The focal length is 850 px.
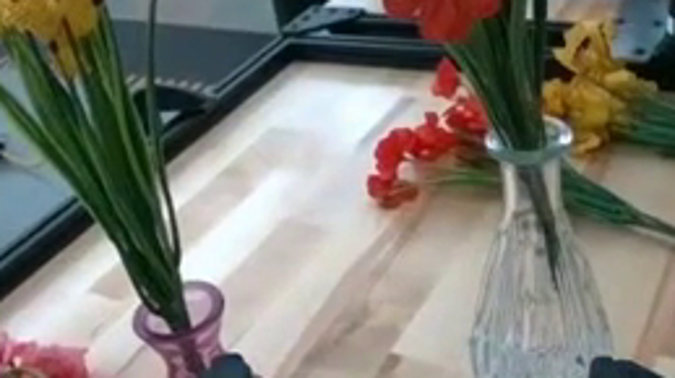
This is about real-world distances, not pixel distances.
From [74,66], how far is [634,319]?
0.996 ft

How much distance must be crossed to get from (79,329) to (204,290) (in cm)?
21.0

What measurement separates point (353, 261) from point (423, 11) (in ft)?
0.929

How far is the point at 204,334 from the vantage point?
12.82 inches

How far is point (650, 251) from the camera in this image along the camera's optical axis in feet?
1.560

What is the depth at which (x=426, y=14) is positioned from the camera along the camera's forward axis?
0.836 feet

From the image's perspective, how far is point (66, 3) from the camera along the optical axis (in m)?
0.276

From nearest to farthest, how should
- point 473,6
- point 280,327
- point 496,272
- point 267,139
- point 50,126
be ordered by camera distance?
point 473,6
point 50,126
point 496,272
point 280,327
point 267,139

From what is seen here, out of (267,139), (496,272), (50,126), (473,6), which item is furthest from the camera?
(267,139)

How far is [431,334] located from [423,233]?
0.308ft

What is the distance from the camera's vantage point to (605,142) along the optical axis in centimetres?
58.0

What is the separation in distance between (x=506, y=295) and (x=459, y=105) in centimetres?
22.2

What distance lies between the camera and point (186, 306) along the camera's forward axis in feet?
1.090

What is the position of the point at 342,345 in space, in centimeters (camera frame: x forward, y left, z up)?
(45.7, -0.3, -8.6)

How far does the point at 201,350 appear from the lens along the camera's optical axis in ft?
1.085

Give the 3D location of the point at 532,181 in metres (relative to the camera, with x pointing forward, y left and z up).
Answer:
(0.335, -0.078, 0.003)

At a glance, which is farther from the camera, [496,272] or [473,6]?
[496,272]

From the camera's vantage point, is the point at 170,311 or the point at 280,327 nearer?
the point at 170,311

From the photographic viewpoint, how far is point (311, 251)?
0.537m

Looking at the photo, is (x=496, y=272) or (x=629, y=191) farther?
(x=629, y=191)

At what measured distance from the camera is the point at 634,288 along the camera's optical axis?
45.2 cm

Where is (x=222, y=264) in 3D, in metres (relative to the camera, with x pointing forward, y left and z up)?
(0.543, 0.073, -0.049)

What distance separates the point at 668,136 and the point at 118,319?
1.224ft
